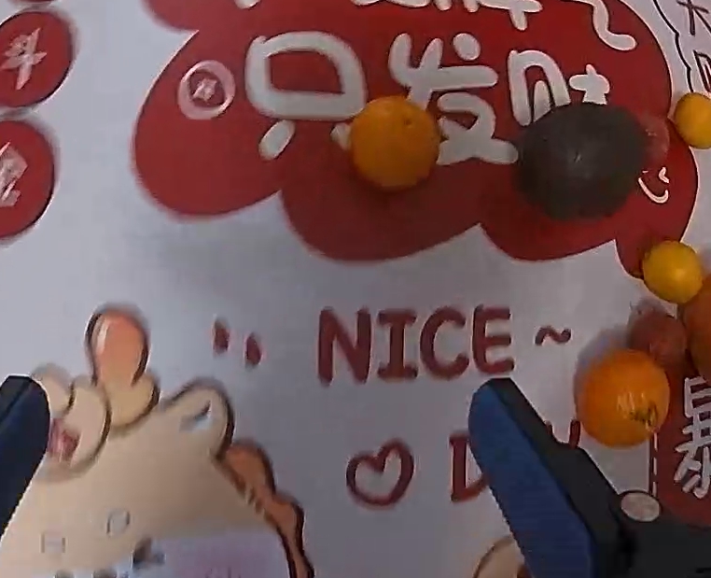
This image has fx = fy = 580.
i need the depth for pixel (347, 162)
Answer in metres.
0.262 metres
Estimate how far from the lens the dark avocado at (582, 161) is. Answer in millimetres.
233 millimetres
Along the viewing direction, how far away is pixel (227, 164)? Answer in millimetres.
251 millimetres
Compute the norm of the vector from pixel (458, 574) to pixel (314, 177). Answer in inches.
7.7 inches
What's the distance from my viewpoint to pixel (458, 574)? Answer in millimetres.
240 millimetres
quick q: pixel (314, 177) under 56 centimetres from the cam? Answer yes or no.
Yes
